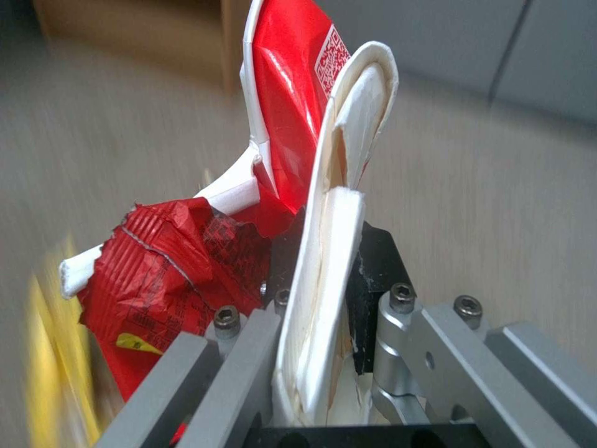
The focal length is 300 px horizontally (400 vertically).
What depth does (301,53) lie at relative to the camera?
0.461 feet

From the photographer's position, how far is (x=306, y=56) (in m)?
0.14

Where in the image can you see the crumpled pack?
(280, 161)
